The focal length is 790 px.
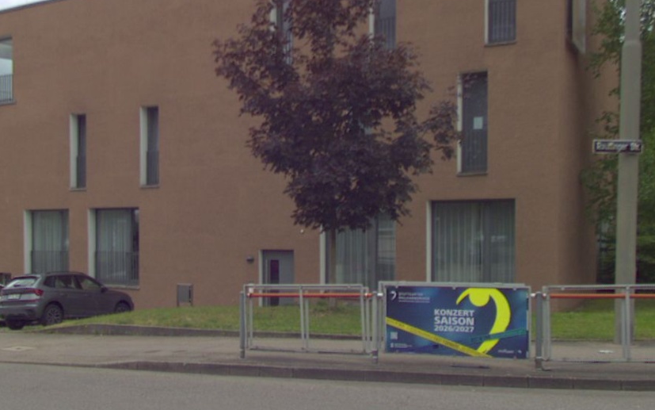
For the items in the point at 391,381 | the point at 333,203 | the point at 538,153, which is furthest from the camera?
the point at 538,153

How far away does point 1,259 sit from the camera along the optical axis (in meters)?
28.0

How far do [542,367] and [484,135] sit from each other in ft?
38.7

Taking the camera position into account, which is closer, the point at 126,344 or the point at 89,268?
the point at 126,344

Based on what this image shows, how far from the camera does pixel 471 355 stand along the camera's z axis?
1050 cm

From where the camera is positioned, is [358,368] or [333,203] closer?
[358,368]

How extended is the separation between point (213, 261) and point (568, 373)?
15.6 meters

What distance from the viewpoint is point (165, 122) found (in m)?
25.1

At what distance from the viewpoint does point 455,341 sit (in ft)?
34.5

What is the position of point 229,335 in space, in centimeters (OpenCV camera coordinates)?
(-189, 244, 1496)

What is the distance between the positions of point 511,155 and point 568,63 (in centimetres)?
297

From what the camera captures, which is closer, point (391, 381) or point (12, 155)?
point (391, 381)

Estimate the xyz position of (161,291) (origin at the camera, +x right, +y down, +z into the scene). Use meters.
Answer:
(-5.35, 2.71, 24.96)

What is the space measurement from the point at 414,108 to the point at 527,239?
5.18m

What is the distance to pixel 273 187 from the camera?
23389 millimetres

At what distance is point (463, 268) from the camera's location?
71.5ft

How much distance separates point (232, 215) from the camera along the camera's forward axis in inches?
943

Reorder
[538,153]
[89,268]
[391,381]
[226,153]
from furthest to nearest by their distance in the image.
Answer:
[89,268]
[226,153]
[538,153]
[391,381]

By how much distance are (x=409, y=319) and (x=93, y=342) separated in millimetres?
8113

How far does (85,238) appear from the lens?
26.4 meters

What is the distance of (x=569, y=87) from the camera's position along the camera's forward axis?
21.7 meters

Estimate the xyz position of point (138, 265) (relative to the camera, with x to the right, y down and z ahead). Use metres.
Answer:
(-6.26, 1.93, 25.55)

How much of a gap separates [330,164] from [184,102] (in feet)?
33.9
